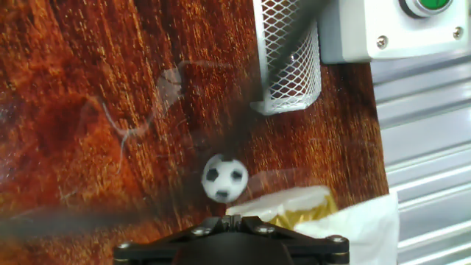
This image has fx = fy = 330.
How wide do my fingers need to spread to hold the soccer ball near column 224, row 180 in inches? Just the number.
1.5
